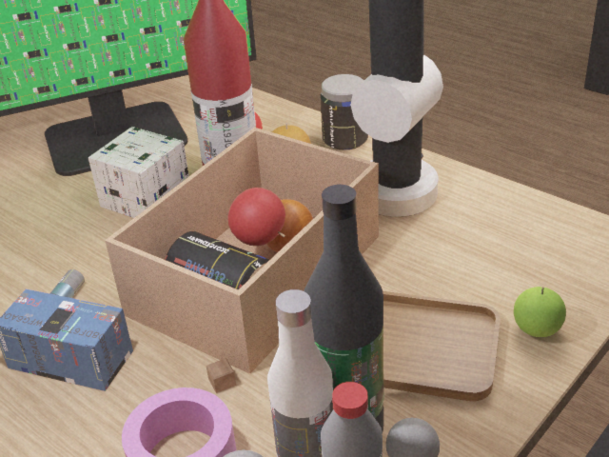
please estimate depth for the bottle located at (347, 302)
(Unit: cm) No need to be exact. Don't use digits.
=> seventy-seven centimetres
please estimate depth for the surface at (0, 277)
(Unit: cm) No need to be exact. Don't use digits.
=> one hundred fifteen centimetres
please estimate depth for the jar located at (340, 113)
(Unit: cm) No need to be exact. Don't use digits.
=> one hundred thirty-two centimetres
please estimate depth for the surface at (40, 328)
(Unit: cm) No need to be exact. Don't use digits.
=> ninety-six centimetres
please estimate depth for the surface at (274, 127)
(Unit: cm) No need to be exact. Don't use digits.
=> one hundred forty-four centimetres
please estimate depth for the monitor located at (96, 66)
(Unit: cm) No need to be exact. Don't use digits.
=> one hundred thirty-five centimetres
